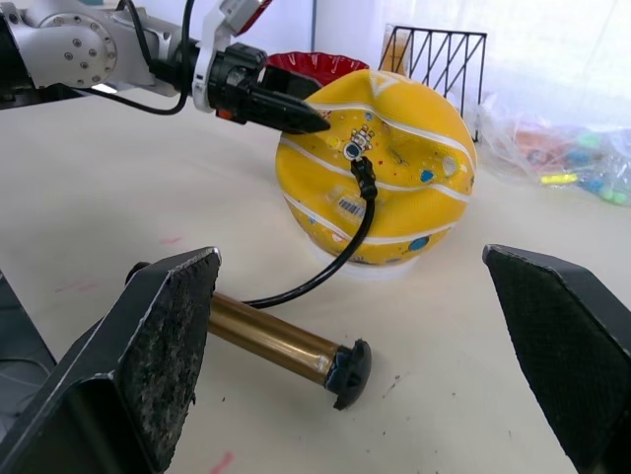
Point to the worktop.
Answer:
[119, 197]

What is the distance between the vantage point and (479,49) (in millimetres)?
777

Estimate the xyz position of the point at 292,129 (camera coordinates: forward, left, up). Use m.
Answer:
(0.341, 0.020, 0.091)

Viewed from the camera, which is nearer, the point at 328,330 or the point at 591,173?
the point at 328,330

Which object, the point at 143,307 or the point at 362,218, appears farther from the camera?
the point at 362,218

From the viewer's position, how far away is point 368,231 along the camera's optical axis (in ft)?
1.023

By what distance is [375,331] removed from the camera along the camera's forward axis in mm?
310

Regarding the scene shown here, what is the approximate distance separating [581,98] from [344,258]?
2.162 ft

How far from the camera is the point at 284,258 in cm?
37.7

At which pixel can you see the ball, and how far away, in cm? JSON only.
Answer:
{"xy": [381, 172], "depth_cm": 35.0}

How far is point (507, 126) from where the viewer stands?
593mm

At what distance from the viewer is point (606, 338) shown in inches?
2.42

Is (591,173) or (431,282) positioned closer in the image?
(431,282)

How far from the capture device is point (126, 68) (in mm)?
315

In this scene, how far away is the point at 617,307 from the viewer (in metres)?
0.067

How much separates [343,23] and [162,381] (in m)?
1.077

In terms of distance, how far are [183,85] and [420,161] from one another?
8.10 inches

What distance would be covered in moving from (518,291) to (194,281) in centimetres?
7.4

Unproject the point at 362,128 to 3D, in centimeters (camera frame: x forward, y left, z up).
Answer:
(35.2, -4.3, 9.5)
